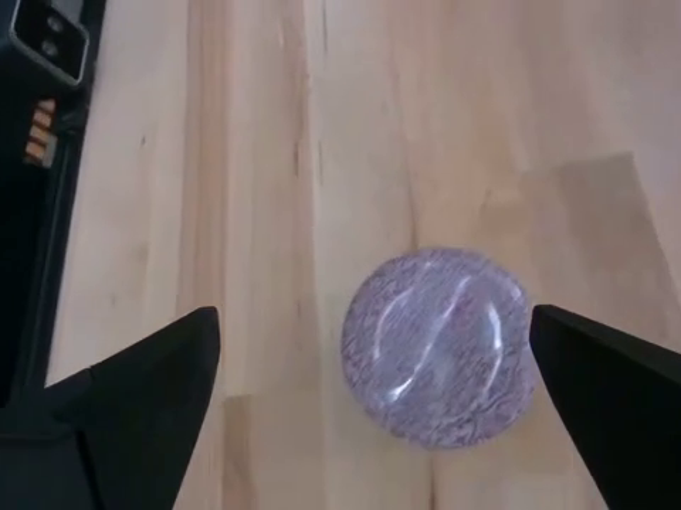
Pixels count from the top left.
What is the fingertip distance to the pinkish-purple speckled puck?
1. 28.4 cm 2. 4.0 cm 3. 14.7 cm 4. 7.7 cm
2
